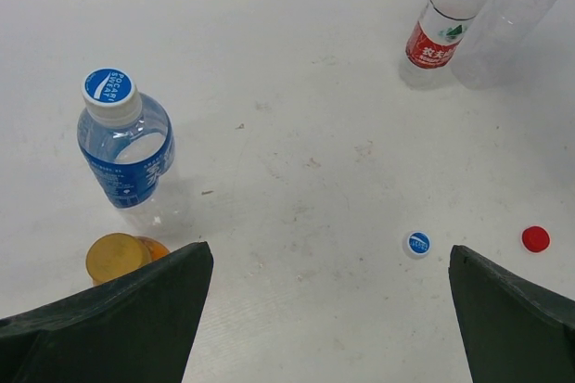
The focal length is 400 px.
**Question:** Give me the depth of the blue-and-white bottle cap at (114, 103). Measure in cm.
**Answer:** 23.3

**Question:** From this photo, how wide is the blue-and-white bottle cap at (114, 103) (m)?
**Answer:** 0.030

